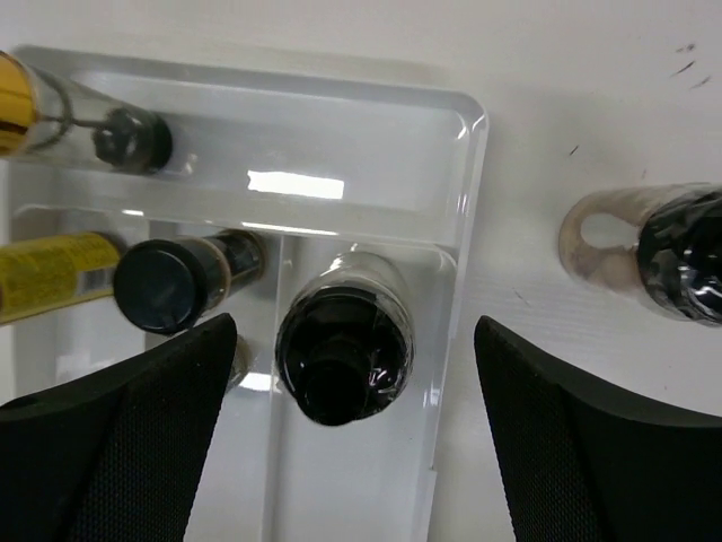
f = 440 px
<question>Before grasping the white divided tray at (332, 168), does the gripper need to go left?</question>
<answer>yes</answer>
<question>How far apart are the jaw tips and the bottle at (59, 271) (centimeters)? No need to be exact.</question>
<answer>It's 18 centimeters.</answer>
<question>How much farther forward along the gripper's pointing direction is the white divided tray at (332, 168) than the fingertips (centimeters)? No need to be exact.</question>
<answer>It's 15 centimeters.</answer>
